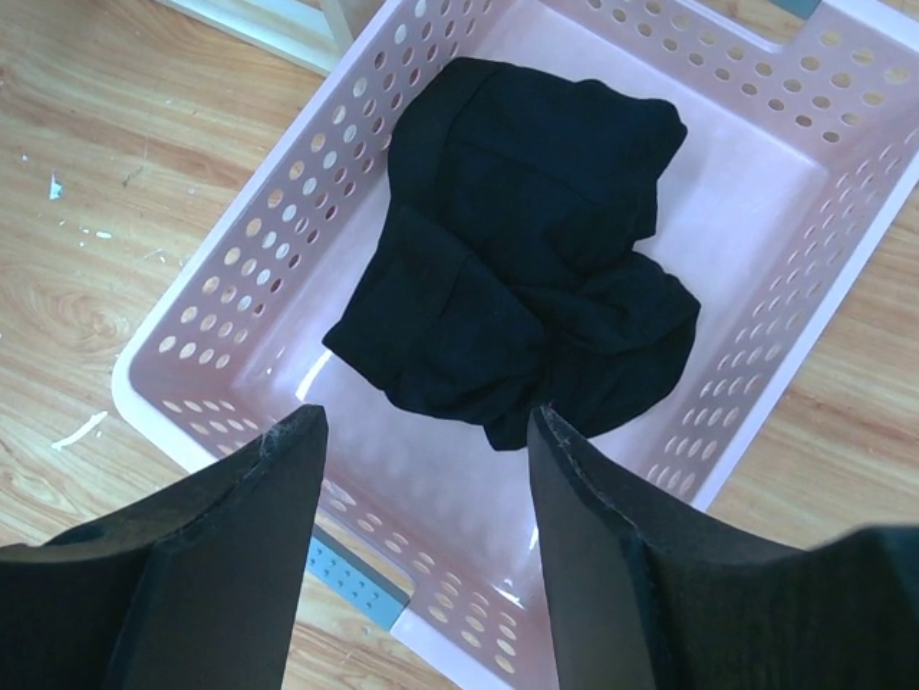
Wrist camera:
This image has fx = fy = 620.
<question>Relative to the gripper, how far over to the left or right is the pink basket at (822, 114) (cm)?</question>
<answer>The left-right offset of the pink basket at (822, 114) with respect to the end effector is 17.6 cm to the right.</answer>
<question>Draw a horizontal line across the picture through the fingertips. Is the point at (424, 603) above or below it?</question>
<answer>The point at (424, 603) appears below the fingertips in the picture.</answer>
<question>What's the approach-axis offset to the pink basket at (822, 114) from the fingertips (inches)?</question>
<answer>Looking down the gripper's axis, the fingertips are behind the pink basket at (822, 114) by 7.1 in.</answer>
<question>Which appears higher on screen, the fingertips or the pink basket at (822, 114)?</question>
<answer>In the camera image, the pink basket at (822, 114) appears higher than the fingertips.</answer>
